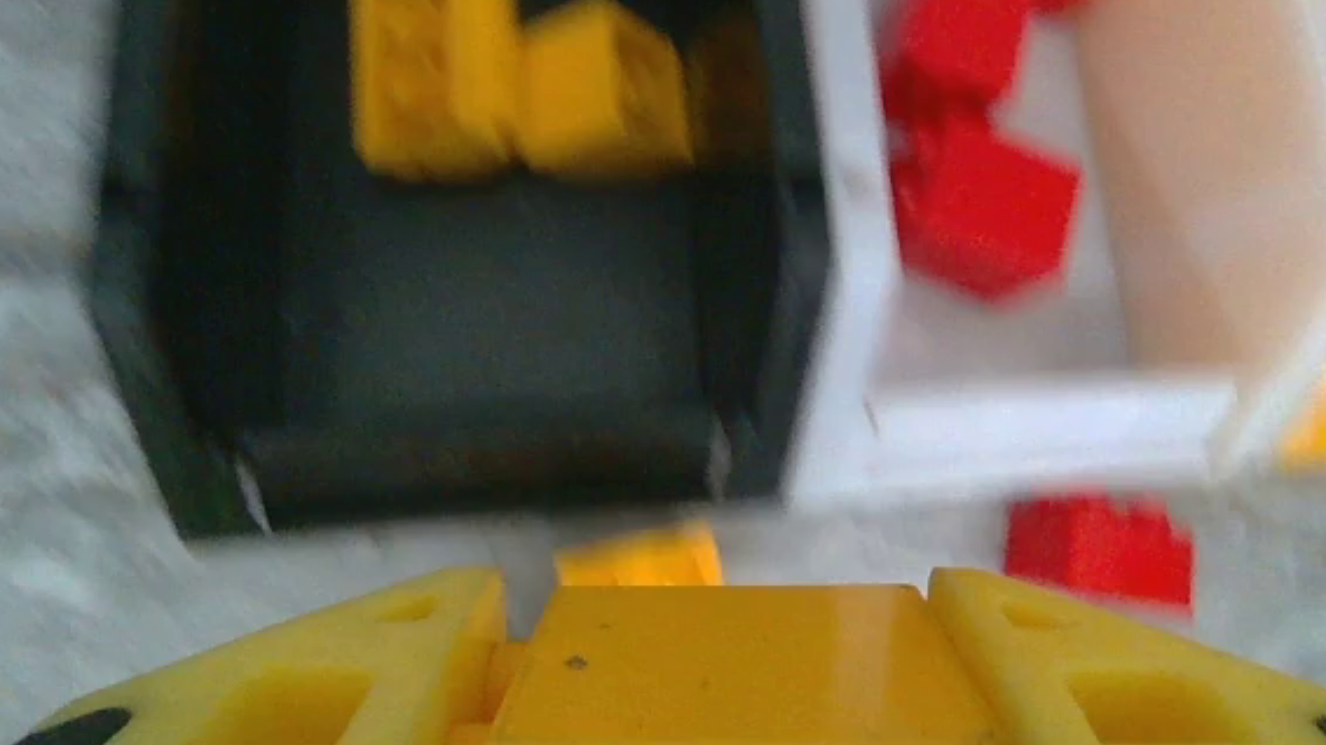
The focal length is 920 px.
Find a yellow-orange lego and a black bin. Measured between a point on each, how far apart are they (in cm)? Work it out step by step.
Yellow-orange lego: pixel (436, 36), depth ≈ 20.8 cm
Black bin: pixel (343, 336), depth ≈ 21.6 cm
Offset across the image ≈ 7.3 cm
Depth offset = 21.6 - 20.8 = 0.8 cm
Straight-line distance = √(offset across the image² + depth offset²) = √(7.3² + 0.8²) = 7.3 cm
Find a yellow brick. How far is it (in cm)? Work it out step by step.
Location: (607, 111)
Opposite edges: (525, 85), (682, 85)
Span in pixels = 682 - 525 = 157 px
True span ≈ 3.9 cm
Distance = focal length · true span / span in pixels = 920 · 3.9 / 157 = 22.9 cm
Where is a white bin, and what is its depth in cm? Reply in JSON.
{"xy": [1233, 258], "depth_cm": 21.7}
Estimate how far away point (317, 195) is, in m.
0.22
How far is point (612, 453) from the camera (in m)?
0.18
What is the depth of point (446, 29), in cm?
20.8
